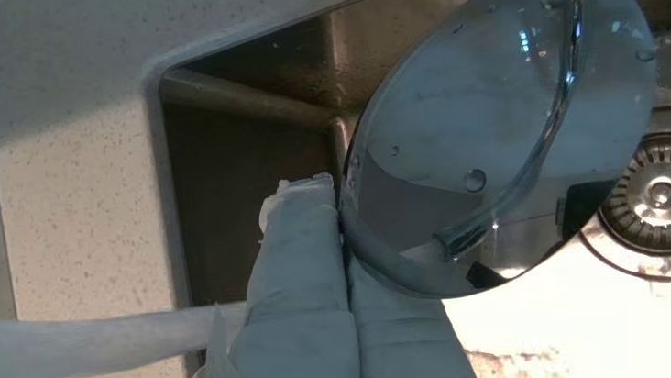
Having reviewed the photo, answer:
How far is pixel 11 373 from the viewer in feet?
0.256

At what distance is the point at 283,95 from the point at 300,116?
0.125 feet

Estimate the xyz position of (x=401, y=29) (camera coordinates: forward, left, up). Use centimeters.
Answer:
(33.4, -3.5, 8.6)

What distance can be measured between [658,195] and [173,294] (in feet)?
1.087

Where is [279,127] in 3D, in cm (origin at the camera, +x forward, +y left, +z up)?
(43.6, 4.2, 4.4)

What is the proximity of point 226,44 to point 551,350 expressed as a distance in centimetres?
32.4

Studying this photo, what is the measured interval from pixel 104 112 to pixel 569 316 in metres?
0.357

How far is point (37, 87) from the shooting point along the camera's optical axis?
388mm

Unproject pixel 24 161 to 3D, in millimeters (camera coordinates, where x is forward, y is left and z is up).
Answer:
(394, 217, 20)

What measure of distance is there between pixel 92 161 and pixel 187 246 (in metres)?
0.087

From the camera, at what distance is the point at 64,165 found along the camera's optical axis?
1.235ft

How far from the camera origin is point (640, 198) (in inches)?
16.90

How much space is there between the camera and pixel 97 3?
0.362 meters

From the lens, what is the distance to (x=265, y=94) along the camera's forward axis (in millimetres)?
409

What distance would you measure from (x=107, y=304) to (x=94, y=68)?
14.9 cm

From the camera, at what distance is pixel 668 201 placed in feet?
1.379

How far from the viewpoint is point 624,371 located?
0.429m

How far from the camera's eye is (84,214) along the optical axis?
36.8cm
